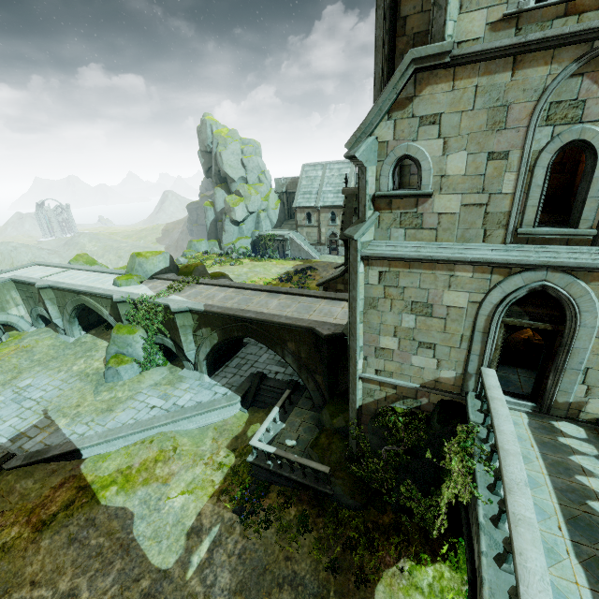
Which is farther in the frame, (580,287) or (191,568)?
(191,568)

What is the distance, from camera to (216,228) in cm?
5416

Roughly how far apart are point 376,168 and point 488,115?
2674mm

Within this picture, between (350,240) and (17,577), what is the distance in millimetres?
17217

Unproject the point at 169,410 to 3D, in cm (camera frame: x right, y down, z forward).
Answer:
(-721, 617, 1666)

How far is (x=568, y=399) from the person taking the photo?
27.0ft

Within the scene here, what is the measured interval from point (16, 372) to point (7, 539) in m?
13.3

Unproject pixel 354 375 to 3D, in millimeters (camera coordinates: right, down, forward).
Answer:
(2014, 2806, 11016)

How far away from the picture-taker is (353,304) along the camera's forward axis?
9953 millimetres

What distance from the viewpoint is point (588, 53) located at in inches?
231

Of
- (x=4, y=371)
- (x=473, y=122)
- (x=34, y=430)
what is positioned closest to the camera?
(x=473, y=122)

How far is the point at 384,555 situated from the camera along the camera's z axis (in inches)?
404

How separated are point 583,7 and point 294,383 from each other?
657 inches

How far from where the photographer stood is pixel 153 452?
49.7ft

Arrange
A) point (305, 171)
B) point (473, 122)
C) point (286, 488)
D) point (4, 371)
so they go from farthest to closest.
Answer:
1. point (305, 171)
2. point (4, 371)
3. point (286, 488)
4. point (473, 122)

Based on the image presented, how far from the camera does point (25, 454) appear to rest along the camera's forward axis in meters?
14.5

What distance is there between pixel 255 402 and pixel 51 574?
1026 cm

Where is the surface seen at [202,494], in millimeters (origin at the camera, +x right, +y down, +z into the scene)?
(-4298, 8659, 13289)

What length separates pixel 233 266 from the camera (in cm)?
4153

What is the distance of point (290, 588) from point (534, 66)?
15.9 metres

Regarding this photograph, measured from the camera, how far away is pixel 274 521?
11.9 metres

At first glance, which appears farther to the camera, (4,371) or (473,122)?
(4,371)

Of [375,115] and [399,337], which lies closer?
[375,115]
